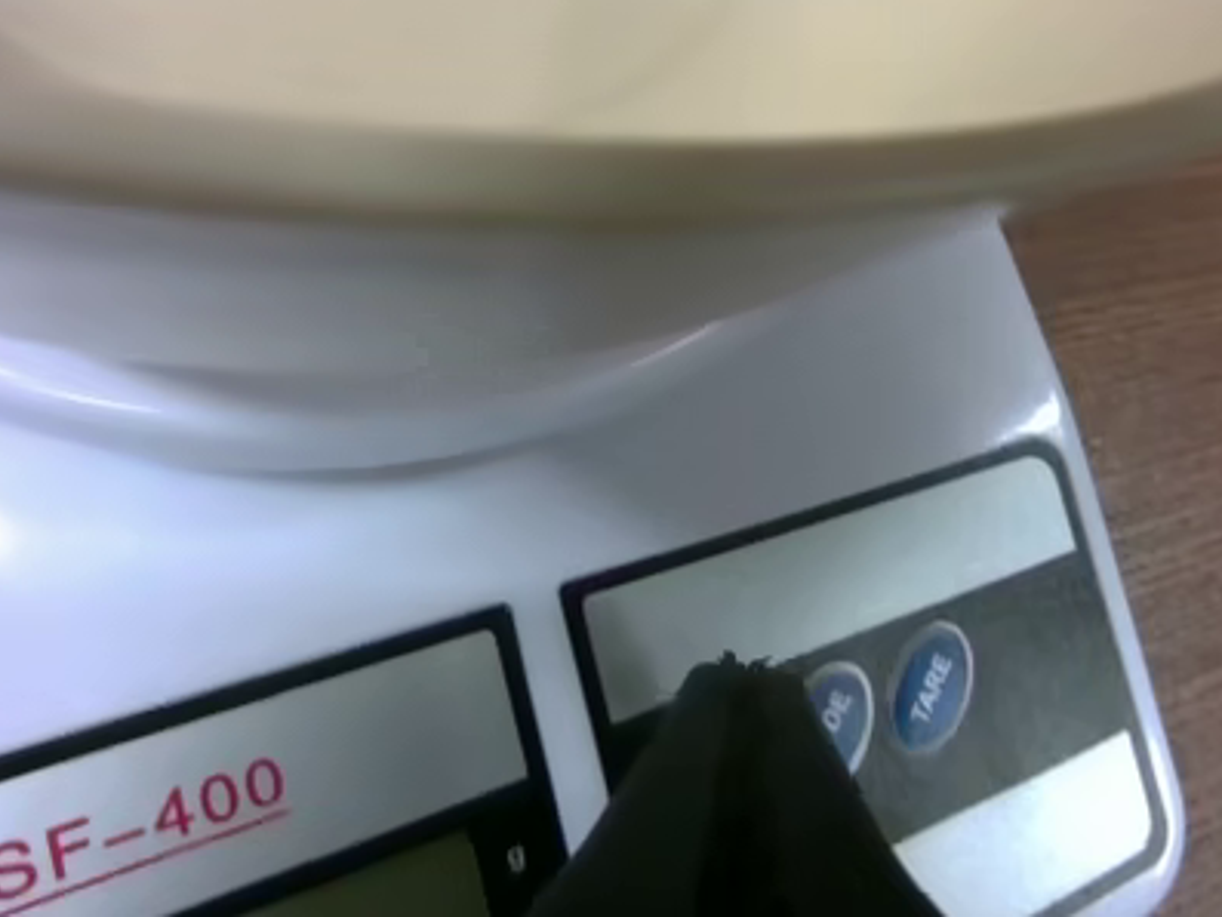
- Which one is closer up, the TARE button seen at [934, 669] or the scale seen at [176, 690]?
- The scale
